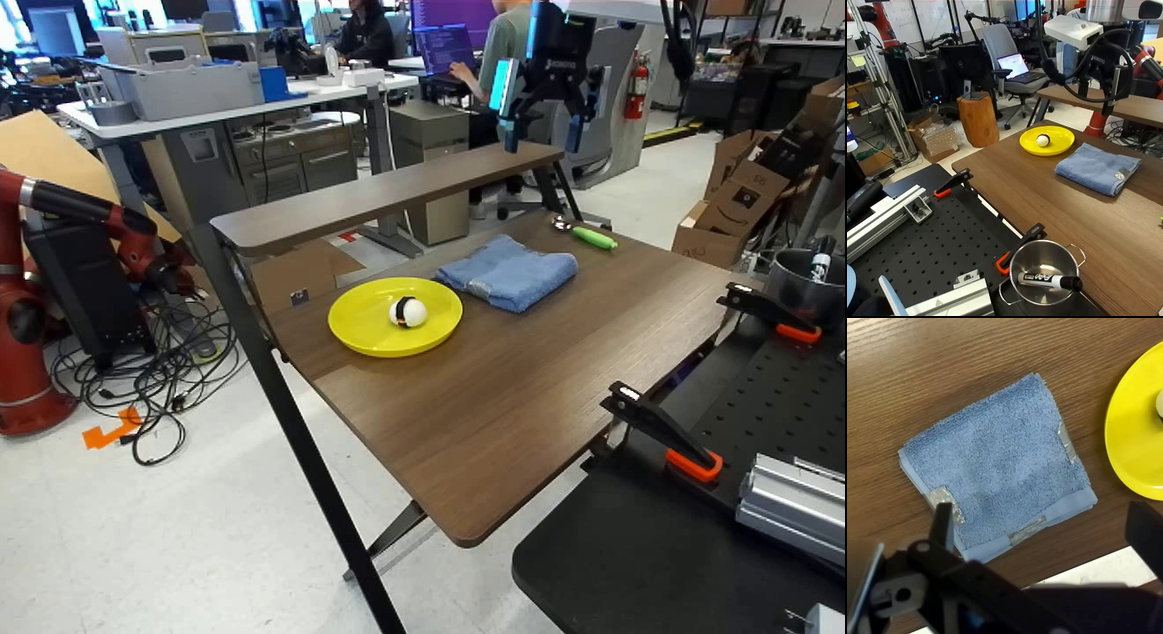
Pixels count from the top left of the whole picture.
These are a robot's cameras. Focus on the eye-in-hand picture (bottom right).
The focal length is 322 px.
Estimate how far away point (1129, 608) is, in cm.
8.6
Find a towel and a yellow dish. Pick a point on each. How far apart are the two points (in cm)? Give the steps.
Towel: pixel (998, 467), depth ≈ 34.2 cm
Yellow dish: pixel (1144, 445), depth ≈ 36.5 cm
Offset in the image plane ≈ 16.8 cm
Depth offset = 36.5 − 34.2 = 2.3 cm
Straight-line distance = √(offset in the image plane² + depth offset²) = √(16.8² + 2.3²) = 17.0 cm
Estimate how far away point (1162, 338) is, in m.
0.339
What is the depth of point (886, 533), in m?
0.373
